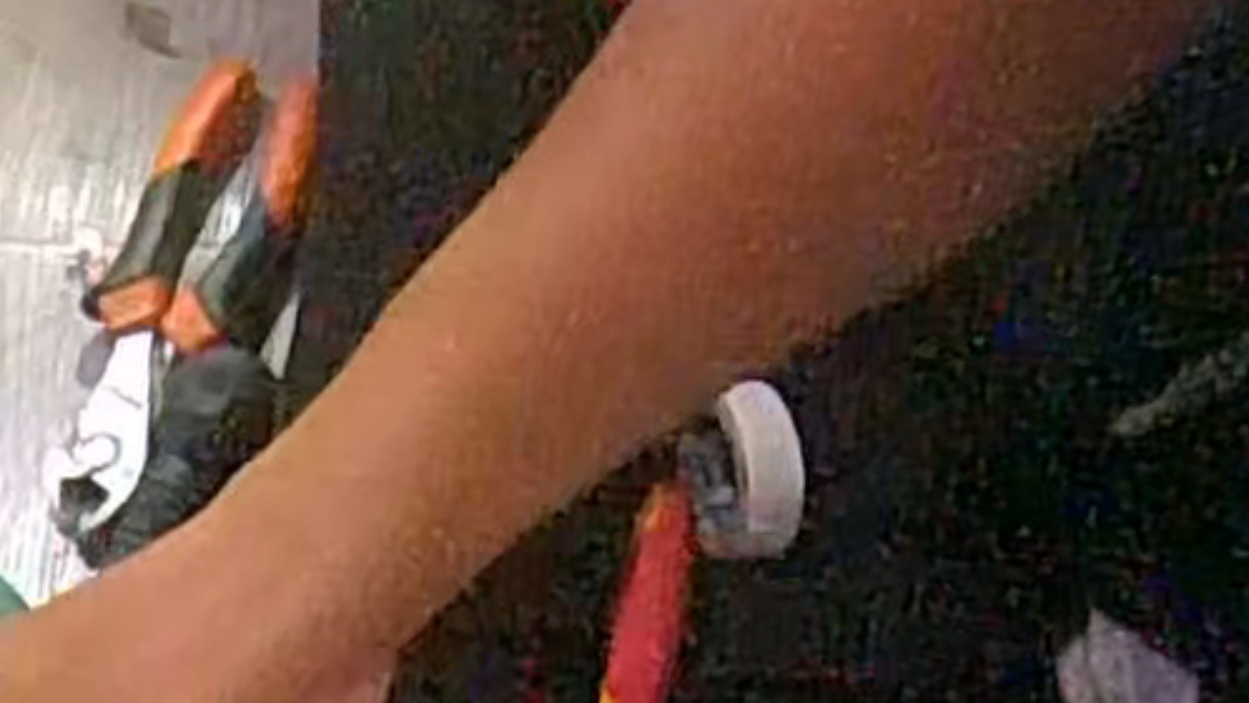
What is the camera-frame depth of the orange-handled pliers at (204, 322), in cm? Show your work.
Opposite edges: (225, 63), (141, 549)
True size across the view: about 16.4 cm
Size in the image = sqrt((225 - 141)^2 + (549 - 63)^2) = 493 px
Focal length: about 1910 px
Depth = focal length * true size / size in the image = 1910 * 16.4 / 493 = 63.5 cm
